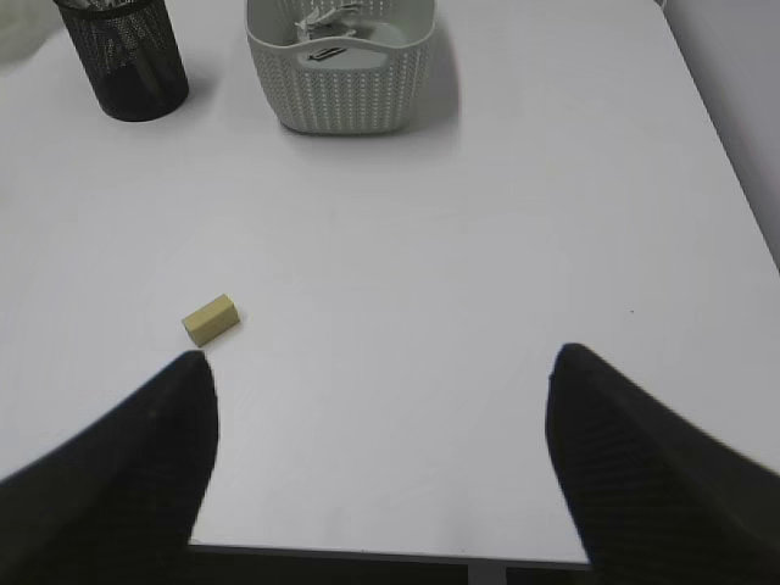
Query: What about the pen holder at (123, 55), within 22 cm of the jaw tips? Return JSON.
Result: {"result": false}
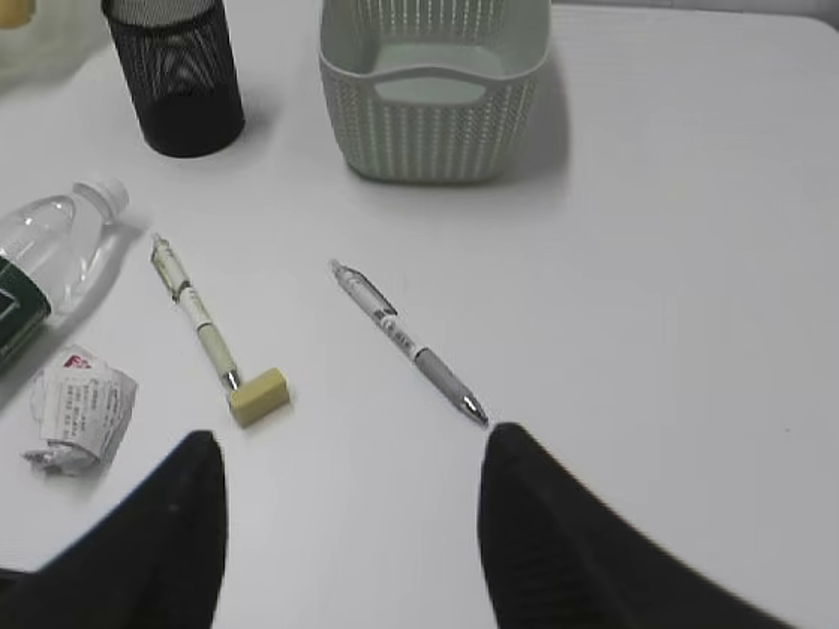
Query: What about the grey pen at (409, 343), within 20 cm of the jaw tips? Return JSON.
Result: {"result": false}
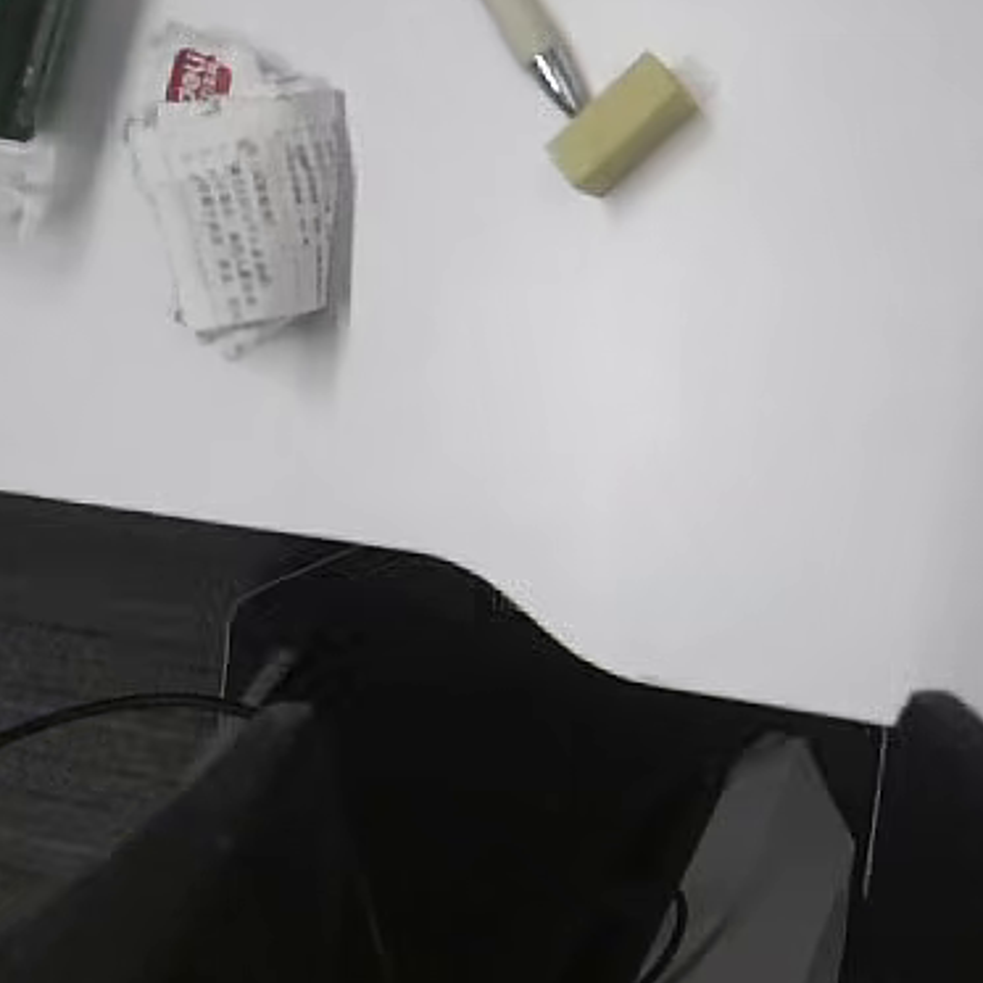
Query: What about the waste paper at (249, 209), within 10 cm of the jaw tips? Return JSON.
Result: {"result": false}
